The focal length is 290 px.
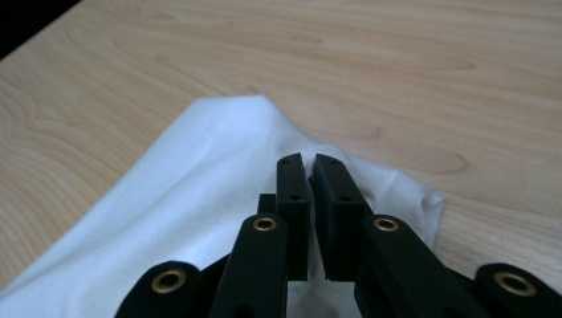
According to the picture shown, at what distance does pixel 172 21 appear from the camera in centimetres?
29.7

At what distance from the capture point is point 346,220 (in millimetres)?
71

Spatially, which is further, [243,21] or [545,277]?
[243,21]

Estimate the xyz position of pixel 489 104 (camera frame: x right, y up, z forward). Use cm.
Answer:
(10.6, 2.8, 14.4)

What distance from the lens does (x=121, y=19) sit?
13.43 inches

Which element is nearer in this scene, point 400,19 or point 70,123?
point 400,19

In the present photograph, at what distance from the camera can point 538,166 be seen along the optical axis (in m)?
0.12

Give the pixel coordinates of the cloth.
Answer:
(199, 192)

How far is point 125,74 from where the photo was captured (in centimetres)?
26.5

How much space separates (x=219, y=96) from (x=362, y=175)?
126 millimetres

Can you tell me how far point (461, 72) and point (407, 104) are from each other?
0.04 meters

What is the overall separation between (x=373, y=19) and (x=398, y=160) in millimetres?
121

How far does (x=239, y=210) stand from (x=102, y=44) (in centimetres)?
32.0

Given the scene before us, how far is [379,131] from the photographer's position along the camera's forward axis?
0.15 metres

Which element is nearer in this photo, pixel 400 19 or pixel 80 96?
pixel 400 19

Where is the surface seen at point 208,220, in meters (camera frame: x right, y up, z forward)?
(-0.024, -0.021, 0.097)

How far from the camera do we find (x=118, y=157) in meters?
0.20

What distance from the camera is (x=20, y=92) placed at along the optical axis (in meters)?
0.31
